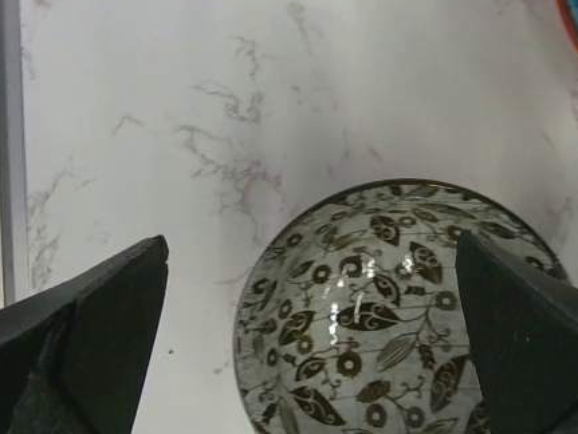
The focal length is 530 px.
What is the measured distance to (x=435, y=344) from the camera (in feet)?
0.722

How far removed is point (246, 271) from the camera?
0.243m

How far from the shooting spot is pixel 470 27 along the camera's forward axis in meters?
0.218

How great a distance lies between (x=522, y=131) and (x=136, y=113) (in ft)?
0.570

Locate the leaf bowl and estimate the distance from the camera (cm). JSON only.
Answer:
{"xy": [389, 328], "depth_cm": 22.4}

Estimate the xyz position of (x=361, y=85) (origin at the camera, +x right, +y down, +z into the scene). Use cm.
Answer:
(3.2, -5.8, 22.8)

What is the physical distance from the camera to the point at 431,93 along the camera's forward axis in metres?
0.223

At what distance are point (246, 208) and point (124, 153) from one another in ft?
0.209

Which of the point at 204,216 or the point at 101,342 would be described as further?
the point at 204,216

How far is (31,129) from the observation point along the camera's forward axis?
0.839 ft

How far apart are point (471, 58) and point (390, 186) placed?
8.6 cm

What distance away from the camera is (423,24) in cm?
22.2

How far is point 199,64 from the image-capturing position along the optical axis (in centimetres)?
24.0

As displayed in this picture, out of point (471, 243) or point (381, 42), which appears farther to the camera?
point (381, 42)

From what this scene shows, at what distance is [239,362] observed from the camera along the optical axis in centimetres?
18.7

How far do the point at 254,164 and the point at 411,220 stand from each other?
0.251ft

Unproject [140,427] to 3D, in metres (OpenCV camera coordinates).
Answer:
(-0.070, 0.099, 0.257)

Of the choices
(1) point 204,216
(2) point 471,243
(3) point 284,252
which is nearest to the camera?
(2) point 471,243
